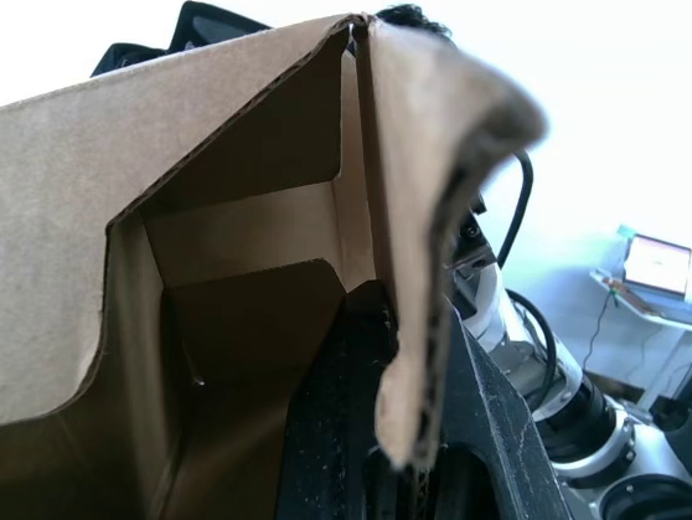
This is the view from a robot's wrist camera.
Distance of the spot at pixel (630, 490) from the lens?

32.2 centimeters

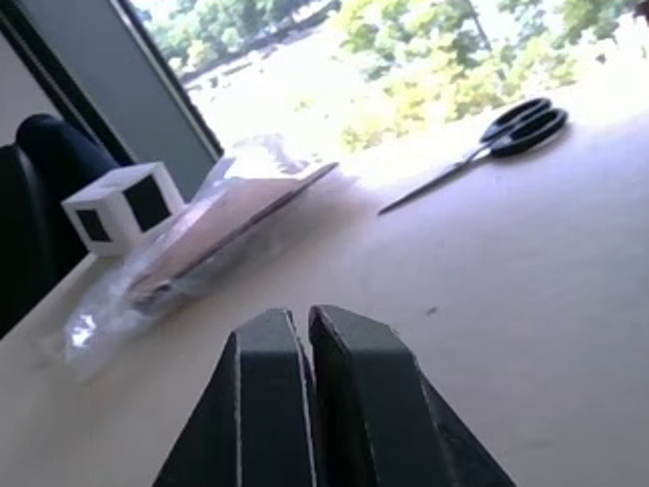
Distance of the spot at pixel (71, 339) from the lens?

58.7 centimeters

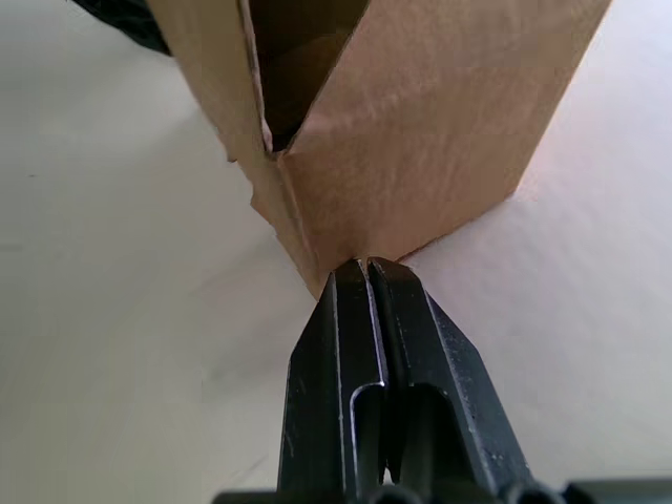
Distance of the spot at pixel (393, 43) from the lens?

6.2 centimeters

